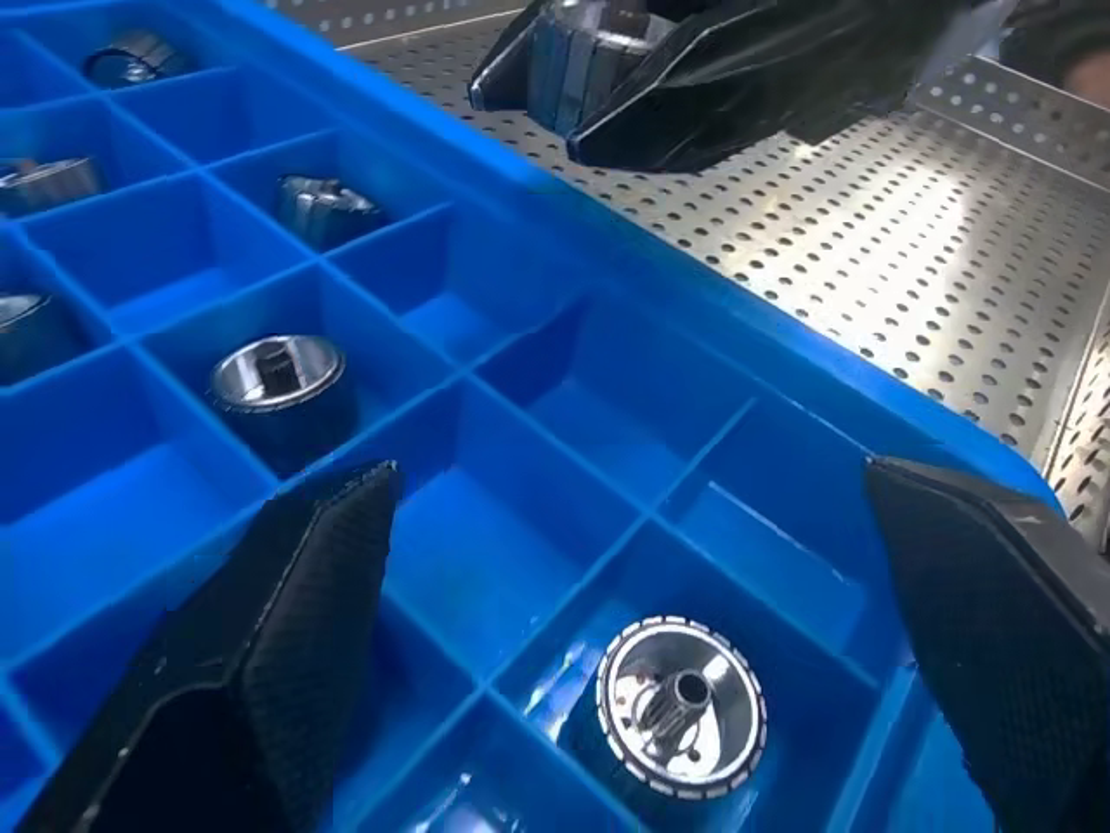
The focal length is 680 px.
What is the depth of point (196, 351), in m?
0.174
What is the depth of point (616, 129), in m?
0.119
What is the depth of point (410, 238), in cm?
21.1
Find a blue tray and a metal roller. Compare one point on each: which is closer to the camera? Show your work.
Blue tray: at (626, 443), depth: about 20.2 cm
Metal roller: at (668, 721), depth: about 13.5 cm
Compare the depths: 13.5 < 20.2
Closer: metal roller
